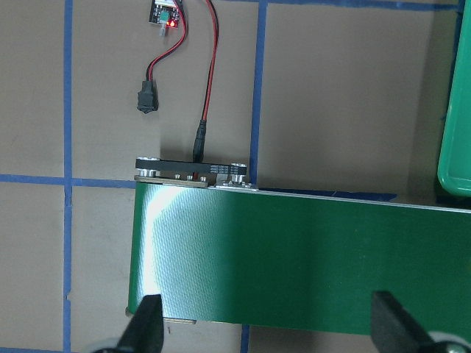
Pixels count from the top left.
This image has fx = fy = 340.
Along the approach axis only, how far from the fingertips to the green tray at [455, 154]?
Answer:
27.7cm.
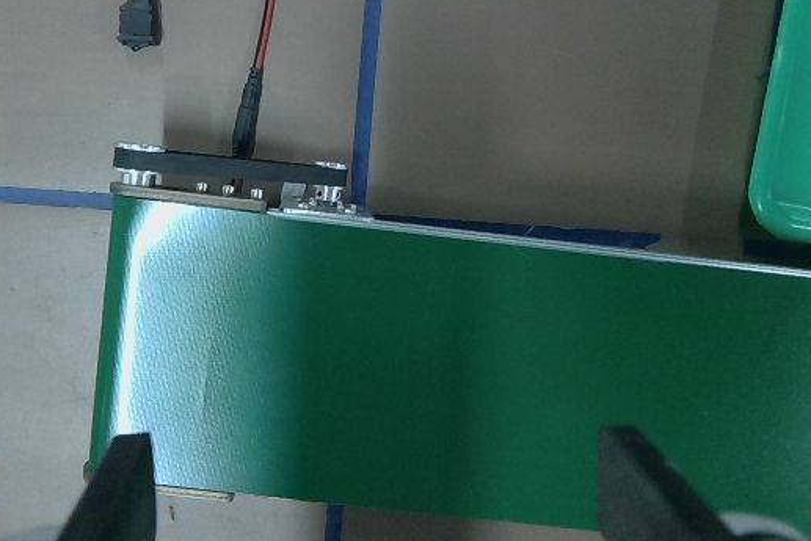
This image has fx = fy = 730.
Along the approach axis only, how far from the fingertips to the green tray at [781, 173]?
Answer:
28.0cm.
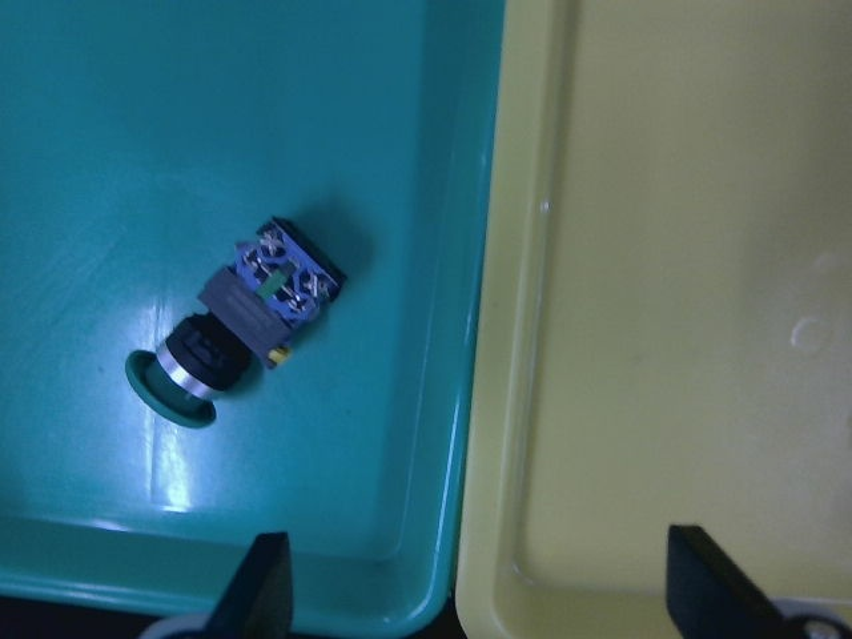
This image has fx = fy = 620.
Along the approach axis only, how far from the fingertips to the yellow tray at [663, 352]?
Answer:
9.3cm.
